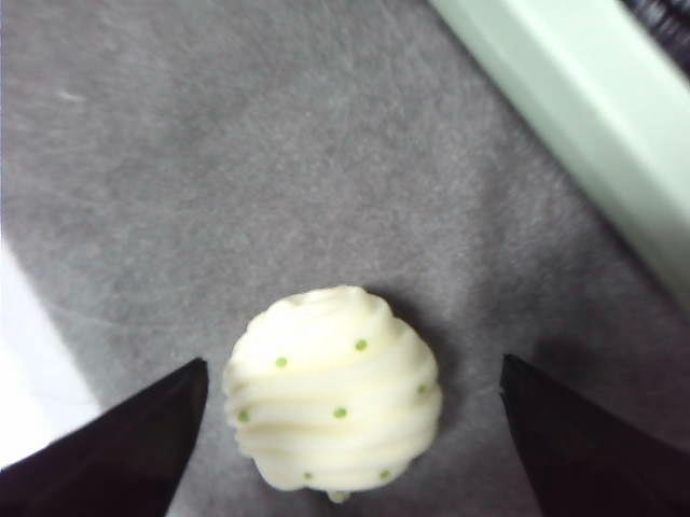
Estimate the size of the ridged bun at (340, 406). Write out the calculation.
Actual size ≈ 5.3 cm
Endpoints: (253, 319), (404, 470)
Size in the image = √((404 - 253)² + (470 - 319)²) = 214 px
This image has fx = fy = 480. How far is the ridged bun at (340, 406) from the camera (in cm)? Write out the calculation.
Distance = focal length · actual size / size in the image = 480 · 5.3 / 214 = 11.9 cm
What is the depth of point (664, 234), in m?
0.103
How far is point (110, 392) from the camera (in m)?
0.146
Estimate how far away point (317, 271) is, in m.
0.149
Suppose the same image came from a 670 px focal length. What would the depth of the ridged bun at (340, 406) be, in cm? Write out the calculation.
Distance = focal length · actual size / size in the image = 670 · 5.3 / 214 = 16.6 cm
